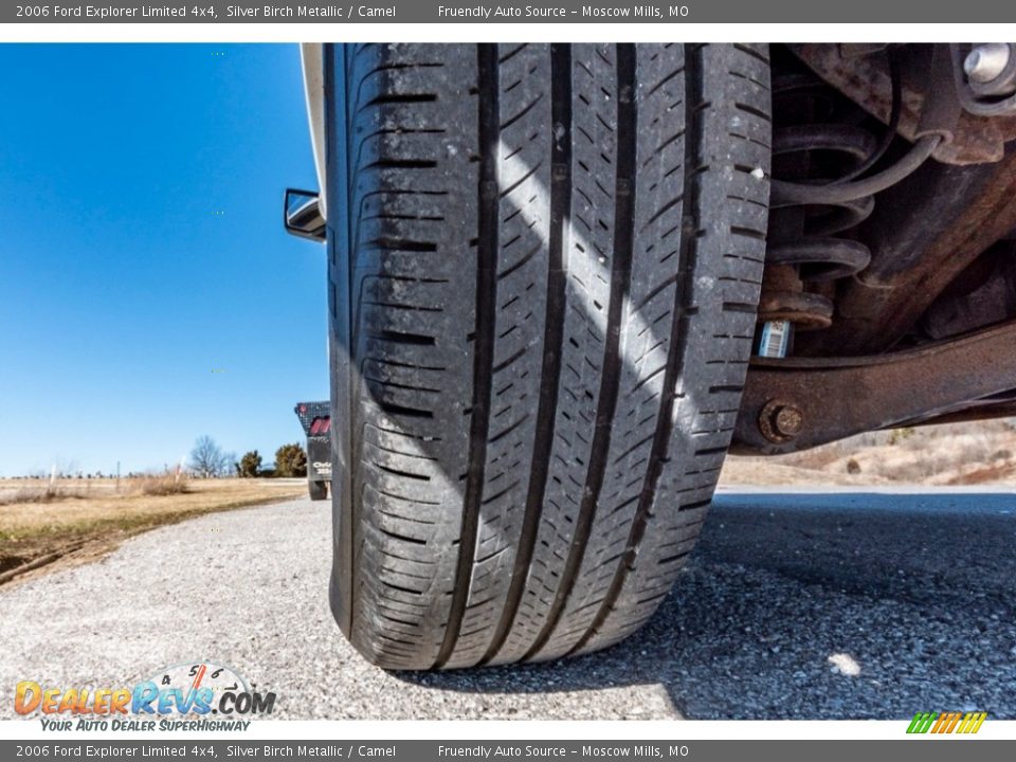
The spot at (598, 200) is at a depth of 457mm.
Depth-wise, of the spot at (936, 43) and the spot at (399, 277), the nearer is the spot at (399, 277).
Looking through the camera, the front wheel is about 463mm away.
Relative to the camera, the spot at (673, 75) sits at a depth of 466mm.
